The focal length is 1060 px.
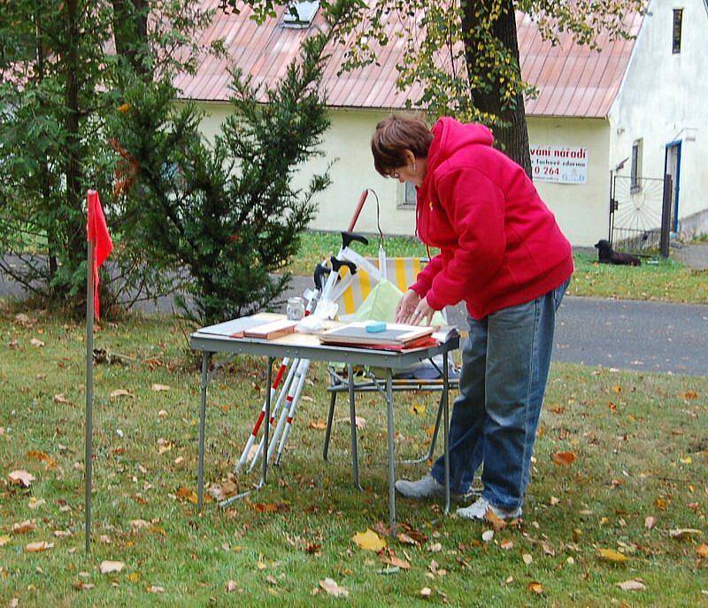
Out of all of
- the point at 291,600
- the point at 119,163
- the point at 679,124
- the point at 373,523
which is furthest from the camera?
the point at 679,124

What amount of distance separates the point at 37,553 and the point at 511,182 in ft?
7.87

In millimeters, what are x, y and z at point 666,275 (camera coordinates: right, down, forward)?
(4823, -443, 16359)

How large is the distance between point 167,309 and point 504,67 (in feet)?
15.6

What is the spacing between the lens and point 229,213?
7.48m

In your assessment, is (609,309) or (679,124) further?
(679,124)

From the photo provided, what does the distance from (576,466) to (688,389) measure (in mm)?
2541

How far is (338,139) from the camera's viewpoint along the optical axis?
2128cm

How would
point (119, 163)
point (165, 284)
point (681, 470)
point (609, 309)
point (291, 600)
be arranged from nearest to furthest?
point (291, 600)
point (681, 470)
point (119, 163)
point (165, 284)
point (609, 309)

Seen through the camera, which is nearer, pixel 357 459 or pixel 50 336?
pixel 357 459

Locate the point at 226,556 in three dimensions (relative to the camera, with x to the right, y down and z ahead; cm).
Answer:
(-51, 100, 423)

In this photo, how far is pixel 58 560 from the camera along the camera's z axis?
13.5ft

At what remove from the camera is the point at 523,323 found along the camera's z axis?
4.41 meters

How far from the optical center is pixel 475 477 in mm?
5520

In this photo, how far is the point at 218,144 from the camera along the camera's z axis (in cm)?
753

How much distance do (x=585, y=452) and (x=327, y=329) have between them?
77.1 inches

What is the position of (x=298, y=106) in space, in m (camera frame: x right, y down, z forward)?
(-0.39, -1.40, 7.57)

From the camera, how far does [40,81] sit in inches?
391

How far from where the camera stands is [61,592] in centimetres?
382

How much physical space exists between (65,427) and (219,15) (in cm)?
1816

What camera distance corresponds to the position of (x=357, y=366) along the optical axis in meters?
5.84

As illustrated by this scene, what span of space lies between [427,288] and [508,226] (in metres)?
0.66

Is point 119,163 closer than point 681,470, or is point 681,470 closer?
point 681,470
